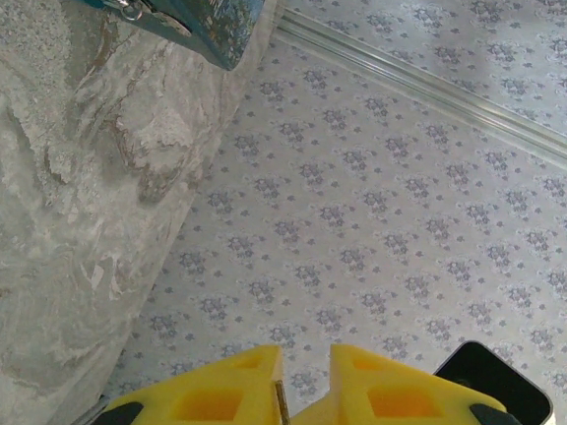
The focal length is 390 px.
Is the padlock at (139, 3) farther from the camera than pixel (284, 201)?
No
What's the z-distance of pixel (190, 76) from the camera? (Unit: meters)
Around 0.393 m
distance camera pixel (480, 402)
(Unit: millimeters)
Around 61 mm
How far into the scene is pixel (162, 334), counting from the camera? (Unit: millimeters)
Around 656 mm
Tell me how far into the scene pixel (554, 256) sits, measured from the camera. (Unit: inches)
Around 28.5 in
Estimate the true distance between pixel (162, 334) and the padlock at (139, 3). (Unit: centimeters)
Around 59.2 cm
